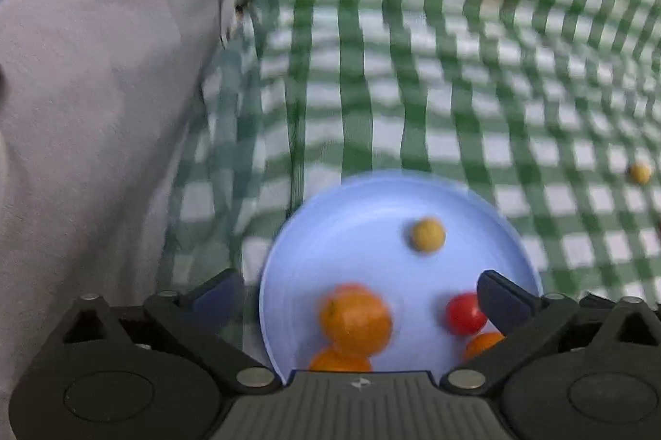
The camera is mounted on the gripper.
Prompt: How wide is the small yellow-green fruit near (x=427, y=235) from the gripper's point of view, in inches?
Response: Maybe 1.0 inches.

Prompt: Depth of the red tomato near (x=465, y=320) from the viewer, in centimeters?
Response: Looks like 21.6 centimeters.

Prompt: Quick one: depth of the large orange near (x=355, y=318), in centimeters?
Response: That's 18.9 centimeters.

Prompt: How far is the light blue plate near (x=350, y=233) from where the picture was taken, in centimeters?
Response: It's roughly 25.5 centimeters from the lens.

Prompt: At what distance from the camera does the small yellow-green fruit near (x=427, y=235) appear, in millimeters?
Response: It's roughly 251 millimeters from the lens.

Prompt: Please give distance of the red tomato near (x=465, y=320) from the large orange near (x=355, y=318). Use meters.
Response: I get 0.077 meters.

